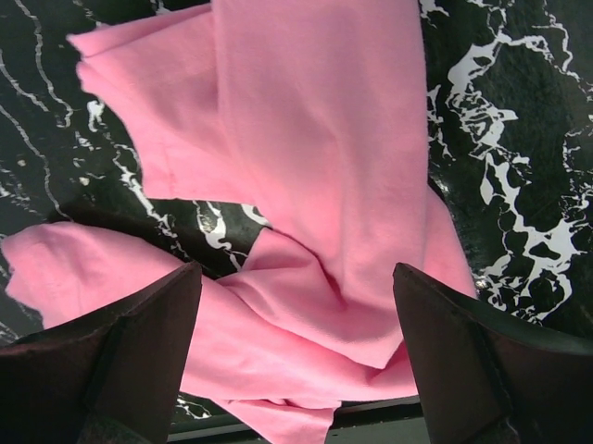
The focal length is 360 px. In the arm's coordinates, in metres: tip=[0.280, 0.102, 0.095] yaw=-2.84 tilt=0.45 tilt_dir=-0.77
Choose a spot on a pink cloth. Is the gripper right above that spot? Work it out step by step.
Pink cloth: pixel (283, 106)
Going straight down, the gripper lands at: (318, 219)
Offset right in the picture ≈ -0.017 m
Offset up in the picture ≈ 0.058 m
Picture right, in the arm's axes = (cos(yaw), sin(yaw)) = (cos(-2.84), sin(-2.84)) = (-0.955, -0.297)
Picture up, in the arm's axes = (-sin(yaw), cos(yaw)) = (0.297, -0.955)
Move = offset right · picture right + offset up · picture up = -0.017 · (-0.955, -0.297) + 0.058 · (0.297, -0.955) = (0.033, -0.050) m
New position = tip + move = (0.280, 0.102) + (0.033, -0.050) = (0.313, 0.052) m
Length of the move = √(0.033² + (-0.050)²) = 0.060 m
Lined up (within 0.02 m)? 0.060 ≥ 0.02, so no
